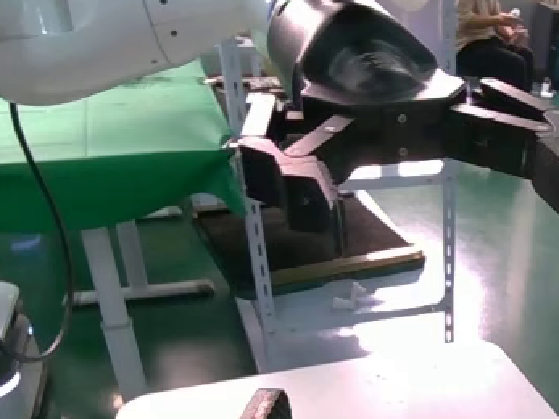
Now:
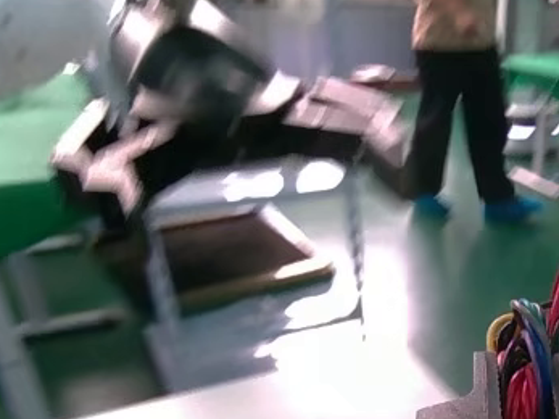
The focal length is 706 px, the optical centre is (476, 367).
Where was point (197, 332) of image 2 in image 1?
[288, 309]
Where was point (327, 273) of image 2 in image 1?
[417, 260]
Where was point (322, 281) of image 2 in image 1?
[412, 268]
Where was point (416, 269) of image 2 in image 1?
[501, 262]
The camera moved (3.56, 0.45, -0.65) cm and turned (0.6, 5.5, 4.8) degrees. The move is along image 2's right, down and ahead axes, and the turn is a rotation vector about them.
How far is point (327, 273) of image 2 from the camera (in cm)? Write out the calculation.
Match in image 1: (417, 260)
Lens distortion: small
Without the rotation = (417, 260) rotated by (-0.6, -5.5, -4.8) degrees = (340, 274)
Parallax in x = 340 - 327 = 13 px
Pixels from centre = 340 - 476 = -136 px
Depth = (focal length · move right - pixels from centre · move ahead) / parallax = (706 · 3.56 - (-136) · (-0.65)) / 13 = (2513.36 - 88.4) / 13 = 2424.96 / 13 = 186.5 cm
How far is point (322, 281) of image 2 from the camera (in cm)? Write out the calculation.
Match in image 1: (412, 268)
Lens distortion: small
Without the rotation = (412, 268) rotated by (-0.6, -5.5, -4.8) degrees = (335, 283)
Parallax in x = 335 - 322 = 13 px
Pixels from centre = 335 - 476 = -141 px
Depth = (focal length · move right - pixels from centre · move ahead) / parallax = (706 · 3.56 - (-141) · (-0.65)) / 13 = (2513.36 - 91.65) / 13 = 2421.71 / 13 = 186.3 cm
